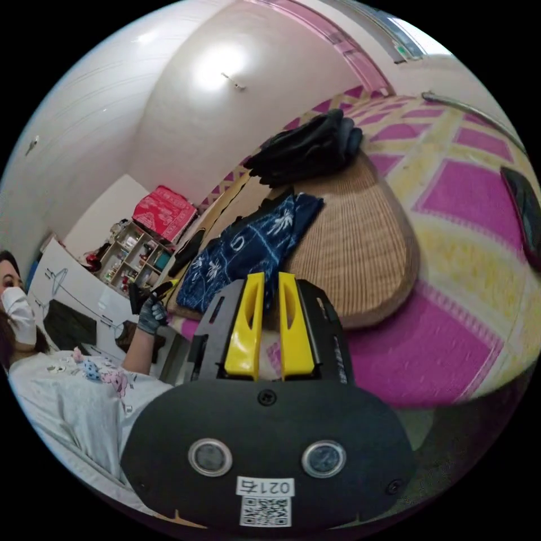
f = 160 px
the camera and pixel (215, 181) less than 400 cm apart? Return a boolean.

true

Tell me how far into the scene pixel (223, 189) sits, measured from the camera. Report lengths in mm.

Its depth is about 2315 mm.

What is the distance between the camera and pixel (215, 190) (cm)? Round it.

238 cm or so.

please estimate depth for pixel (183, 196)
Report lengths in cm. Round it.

Estimated at 267 cm.

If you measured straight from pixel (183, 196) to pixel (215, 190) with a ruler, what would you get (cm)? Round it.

That's roughly 88 cm.

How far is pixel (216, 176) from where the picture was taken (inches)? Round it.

85 in from the camera.

